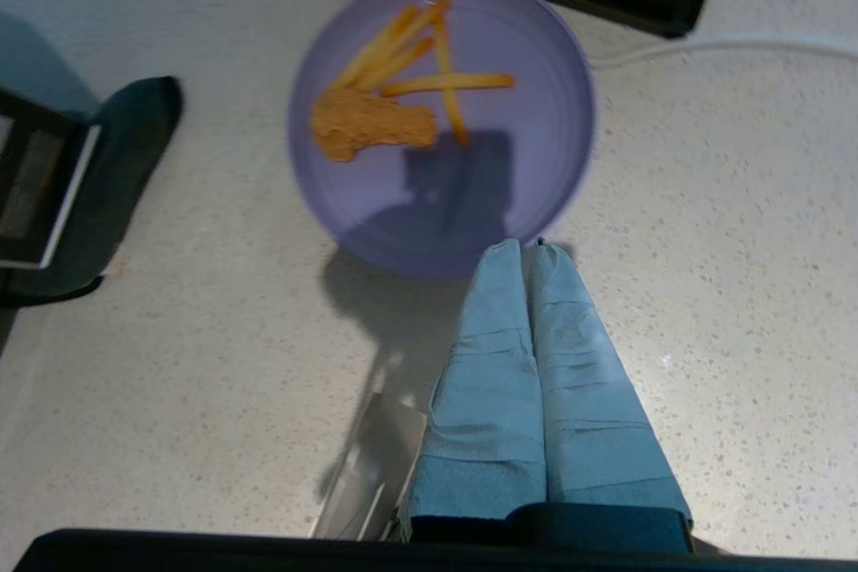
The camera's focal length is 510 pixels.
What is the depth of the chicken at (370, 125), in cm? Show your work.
Real span ≈ 7.8 cm
Edge pixels: (311, 125), (435, 125)
Span in the image = 435 - 311 = 124 px
Depth = focal length × real span / span in the image = 510 × 7.8 / 124 = 32.1 cm
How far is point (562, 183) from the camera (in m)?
0.323
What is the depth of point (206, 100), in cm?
35.2
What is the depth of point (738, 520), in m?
0.310
